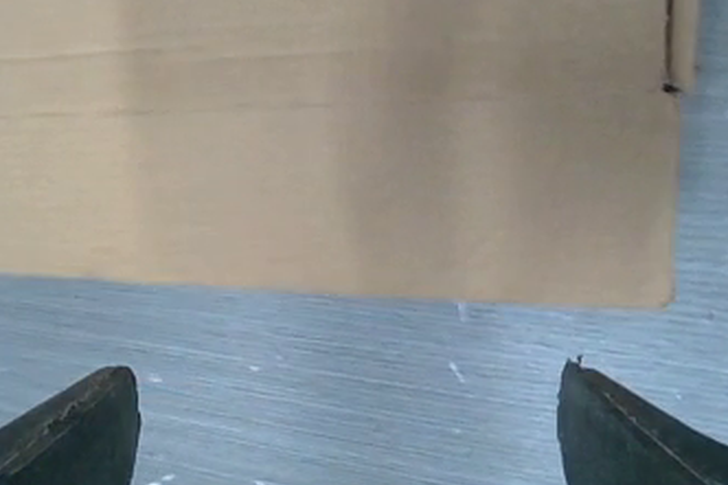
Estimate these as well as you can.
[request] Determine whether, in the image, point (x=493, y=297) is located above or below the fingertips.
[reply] Above
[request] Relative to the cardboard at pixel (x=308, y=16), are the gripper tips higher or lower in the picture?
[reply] Lower
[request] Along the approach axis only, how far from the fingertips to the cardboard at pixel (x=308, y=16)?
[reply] 0.106 m
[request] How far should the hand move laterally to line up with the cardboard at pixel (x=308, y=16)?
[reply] Left by 0.009 m
